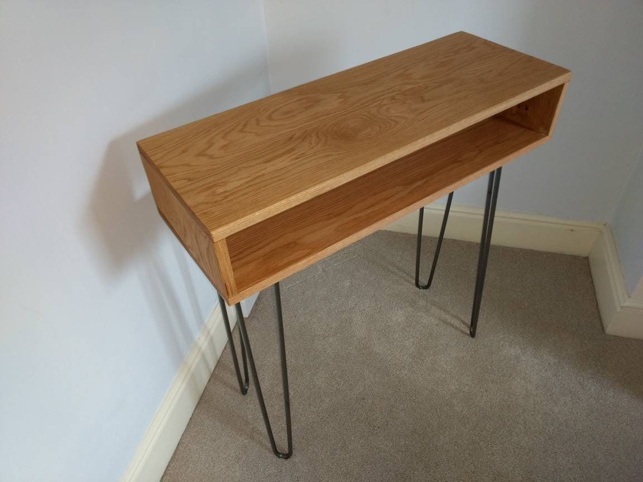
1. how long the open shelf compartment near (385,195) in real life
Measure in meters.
0.84 metres.
